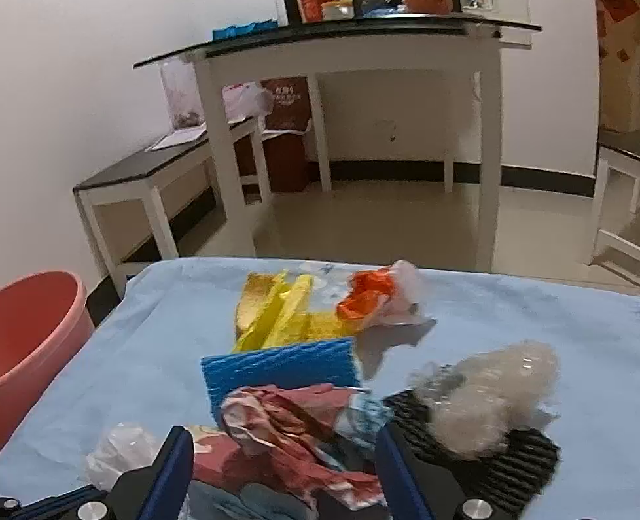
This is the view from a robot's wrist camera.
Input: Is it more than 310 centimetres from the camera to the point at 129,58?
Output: no
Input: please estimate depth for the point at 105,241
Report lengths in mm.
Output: 1197 millimetres
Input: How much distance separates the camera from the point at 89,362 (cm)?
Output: 30 centimetres
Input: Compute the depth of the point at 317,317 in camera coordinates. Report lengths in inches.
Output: 12 inches
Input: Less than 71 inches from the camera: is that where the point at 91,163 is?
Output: yes
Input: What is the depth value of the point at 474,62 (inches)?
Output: 27 inches
